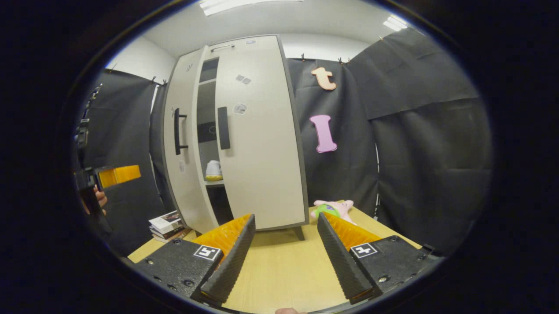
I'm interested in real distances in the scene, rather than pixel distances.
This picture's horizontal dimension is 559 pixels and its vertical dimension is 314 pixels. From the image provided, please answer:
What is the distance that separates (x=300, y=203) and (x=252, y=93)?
43.8cm

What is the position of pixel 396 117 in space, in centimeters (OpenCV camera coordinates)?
(79.6, -31.7, 68.1)

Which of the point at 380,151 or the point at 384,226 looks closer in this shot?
the point at 384,226

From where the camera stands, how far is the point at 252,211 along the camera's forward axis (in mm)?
420

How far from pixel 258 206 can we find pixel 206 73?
769 mm

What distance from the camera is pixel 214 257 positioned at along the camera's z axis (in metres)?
0.052

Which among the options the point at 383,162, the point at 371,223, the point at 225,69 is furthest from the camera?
the point at 383,162

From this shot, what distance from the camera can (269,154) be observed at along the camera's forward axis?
0.422 metres

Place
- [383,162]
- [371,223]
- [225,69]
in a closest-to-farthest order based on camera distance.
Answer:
[225,69] < [371,223] < [383,162]

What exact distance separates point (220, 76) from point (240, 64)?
8.5 centimetres

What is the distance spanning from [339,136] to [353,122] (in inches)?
7.58

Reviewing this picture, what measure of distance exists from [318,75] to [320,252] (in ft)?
4.367

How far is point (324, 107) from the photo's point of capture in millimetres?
968

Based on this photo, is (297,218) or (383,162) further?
(383,162)

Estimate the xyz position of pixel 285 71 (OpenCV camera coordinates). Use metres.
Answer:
(0.020, -0.349, 0.419)

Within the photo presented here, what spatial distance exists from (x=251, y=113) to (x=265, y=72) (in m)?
0.186

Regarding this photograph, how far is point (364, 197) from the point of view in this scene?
0.992m

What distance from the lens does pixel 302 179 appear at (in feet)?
1.464

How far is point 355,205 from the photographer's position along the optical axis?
0.996 m

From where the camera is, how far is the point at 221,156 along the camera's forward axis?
0.393 meters

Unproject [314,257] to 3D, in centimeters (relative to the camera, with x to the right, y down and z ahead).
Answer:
(12.4, 40.8, 37.8)

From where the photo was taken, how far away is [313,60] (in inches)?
39.85
